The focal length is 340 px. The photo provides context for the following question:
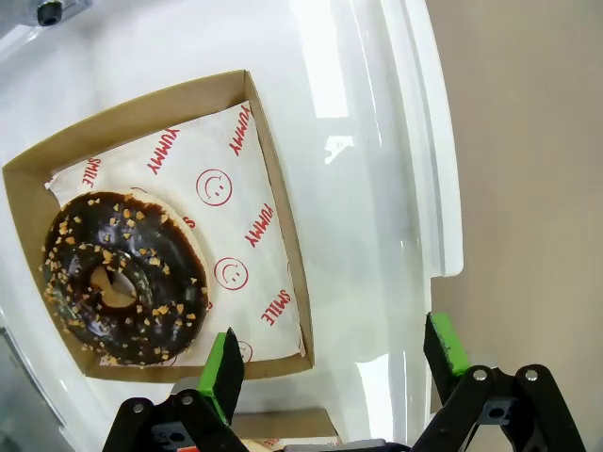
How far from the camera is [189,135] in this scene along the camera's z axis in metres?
0.149

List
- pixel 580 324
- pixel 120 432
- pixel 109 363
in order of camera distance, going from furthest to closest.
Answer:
pixel 580 324
pixel 109 363
pixel 120 432

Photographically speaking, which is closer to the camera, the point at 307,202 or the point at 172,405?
the point at 172,405

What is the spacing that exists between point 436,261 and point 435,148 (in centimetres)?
5.0

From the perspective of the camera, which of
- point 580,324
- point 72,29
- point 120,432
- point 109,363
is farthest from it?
point 580,324

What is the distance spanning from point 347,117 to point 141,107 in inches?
3.58

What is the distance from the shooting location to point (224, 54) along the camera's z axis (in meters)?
0.138

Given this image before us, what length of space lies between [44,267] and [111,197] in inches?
2.23

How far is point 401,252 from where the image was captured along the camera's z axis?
0.528 feet

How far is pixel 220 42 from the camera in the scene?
136mm

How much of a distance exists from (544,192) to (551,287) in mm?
64

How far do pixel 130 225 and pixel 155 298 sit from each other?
0.034 m

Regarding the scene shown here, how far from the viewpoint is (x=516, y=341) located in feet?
0.608

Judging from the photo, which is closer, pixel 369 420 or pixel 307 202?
pixel 307 202

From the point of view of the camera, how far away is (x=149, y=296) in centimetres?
14.0

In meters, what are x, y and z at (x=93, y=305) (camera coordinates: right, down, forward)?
(-0.101, 0.036, 0.143)

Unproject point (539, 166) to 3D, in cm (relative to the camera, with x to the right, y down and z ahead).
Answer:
(13.1, -3.6, 15.4)

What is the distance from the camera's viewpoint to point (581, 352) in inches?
7.54

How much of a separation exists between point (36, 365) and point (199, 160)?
215 mm

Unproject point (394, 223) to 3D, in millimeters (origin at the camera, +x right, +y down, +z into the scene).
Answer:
(44, -3, 158)

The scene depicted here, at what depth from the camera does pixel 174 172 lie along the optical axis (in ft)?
0.506

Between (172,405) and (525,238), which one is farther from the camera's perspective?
(525,238)

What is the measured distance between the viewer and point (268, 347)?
0.581ft
